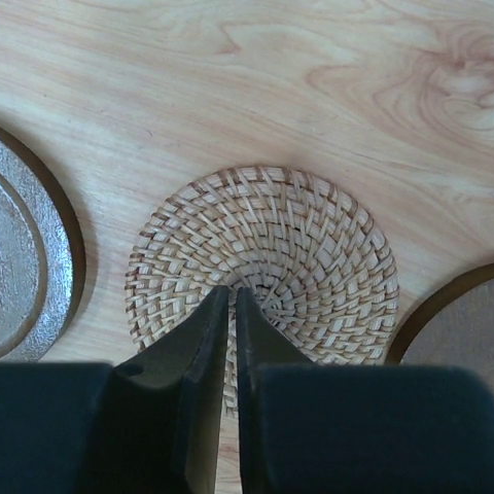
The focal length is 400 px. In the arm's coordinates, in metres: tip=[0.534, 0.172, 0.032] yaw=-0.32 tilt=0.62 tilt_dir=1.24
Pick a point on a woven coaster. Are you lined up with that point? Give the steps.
Woven coaster: pixel (273, 237)
Going straight down, the gripper lands at: (232, 289)
Gap right in the picture ~ 0.016 m
Gap up in the picture ~ 0.022 m
Picture right, in the arm's axes = (cos(yaw), sin(yaw)) = (cos(-0.32), sin(-0.32)) = (0.949, -0.315)
Picture up, in the arm's axes = (-sin(yaw), cos(yaw)) = (0.315, 0.949)
Move = gap right * picture right + gap up * picture up = 0.016 * (0.949, -0.315) + 0.022 * (0.315, 0.949) = (0.022, 0.016) m
Target = tip + move = (0.534, 0.172) + (0.022, 0.016) = (0.556, 0.188) m
Length of the move = sqrt(0.022**2 + 0.016**2) = 0.027 m
Lined up (within 0.02 m)? 0.027 >= 0.02, so no
